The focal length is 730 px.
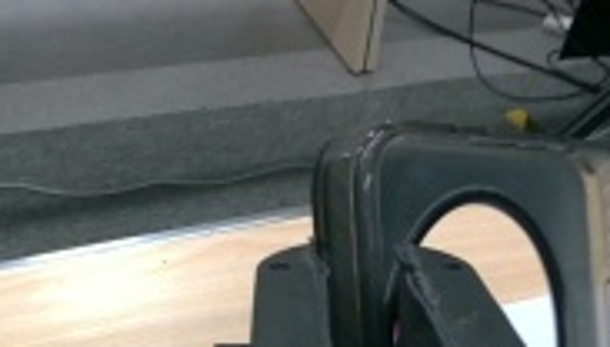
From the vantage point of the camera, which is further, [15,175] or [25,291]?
[15,175]

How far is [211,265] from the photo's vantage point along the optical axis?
342 mm

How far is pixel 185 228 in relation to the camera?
1.338 metres

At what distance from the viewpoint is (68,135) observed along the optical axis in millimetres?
1537

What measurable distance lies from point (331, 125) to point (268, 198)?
0.964 ft

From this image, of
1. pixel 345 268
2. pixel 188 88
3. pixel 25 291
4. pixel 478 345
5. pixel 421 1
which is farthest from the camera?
pixel 421 1

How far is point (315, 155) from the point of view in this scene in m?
1.541

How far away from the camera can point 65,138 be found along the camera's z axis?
5.016 feet

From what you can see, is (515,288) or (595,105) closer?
(515,288)

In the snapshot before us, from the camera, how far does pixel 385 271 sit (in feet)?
0.355

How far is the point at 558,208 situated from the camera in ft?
0.410

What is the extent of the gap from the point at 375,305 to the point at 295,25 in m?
1.935

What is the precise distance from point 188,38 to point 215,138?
44.8 centimetres

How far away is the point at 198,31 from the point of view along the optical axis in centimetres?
193.6

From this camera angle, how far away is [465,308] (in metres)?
0.088

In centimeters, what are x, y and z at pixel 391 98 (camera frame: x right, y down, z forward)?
(20.3, -17.2, 173.8)

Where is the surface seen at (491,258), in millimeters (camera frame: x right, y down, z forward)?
(93, 43, 360)

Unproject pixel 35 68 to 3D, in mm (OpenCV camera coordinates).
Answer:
(-636, -244, 1735)

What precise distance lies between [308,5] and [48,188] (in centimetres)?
92.5

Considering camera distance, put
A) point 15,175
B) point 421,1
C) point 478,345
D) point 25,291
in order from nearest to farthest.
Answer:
point 478,345
point 25,291
point 15,175
point 421,1

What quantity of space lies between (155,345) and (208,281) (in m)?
0.043

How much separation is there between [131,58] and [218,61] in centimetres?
21.0

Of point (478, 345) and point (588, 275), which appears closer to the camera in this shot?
point (478, 345)
